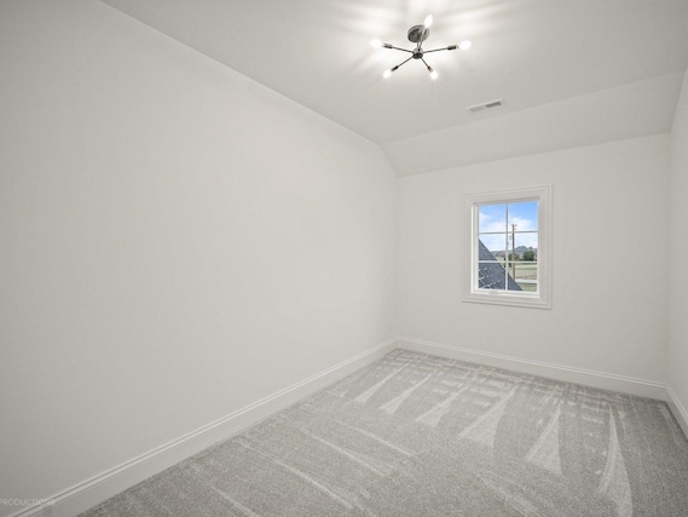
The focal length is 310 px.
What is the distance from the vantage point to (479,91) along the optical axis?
258 cm

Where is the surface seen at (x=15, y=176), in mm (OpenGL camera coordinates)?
(-1504, 378, -1470)

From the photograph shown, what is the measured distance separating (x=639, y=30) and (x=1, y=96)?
341 cm

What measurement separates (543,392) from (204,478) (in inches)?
113

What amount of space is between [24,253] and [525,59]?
10.3ft

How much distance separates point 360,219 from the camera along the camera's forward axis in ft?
11.9

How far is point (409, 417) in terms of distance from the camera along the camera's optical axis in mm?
2489

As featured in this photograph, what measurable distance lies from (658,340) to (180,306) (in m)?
3.95

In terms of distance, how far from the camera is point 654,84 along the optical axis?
234 cm

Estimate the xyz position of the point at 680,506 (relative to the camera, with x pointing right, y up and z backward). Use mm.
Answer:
(1723, -1267, -1545)

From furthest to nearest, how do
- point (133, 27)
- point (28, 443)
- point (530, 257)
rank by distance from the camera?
point (530, 257) → point (133, 27) → point (28, 443)

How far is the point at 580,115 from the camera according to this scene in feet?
8.98

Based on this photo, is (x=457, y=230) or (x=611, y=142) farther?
(x=457, y=230)

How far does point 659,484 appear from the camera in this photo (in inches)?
66.7

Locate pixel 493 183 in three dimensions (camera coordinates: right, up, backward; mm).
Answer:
(1732, 863, -3529)

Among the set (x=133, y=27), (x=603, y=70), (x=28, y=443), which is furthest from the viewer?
(x=603, y=70)

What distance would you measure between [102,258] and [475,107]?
10.2 ft

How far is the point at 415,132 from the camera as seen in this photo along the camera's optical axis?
350 centimetres

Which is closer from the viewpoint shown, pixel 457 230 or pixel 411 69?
pixel 411 69

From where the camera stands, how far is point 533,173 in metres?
3.28

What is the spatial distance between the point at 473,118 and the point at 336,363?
2857 millimetres

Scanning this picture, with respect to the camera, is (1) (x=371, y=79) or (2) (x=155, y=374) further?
(1) (x=371, y=79)

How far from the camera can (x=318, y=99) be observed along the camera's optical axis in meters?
2.78
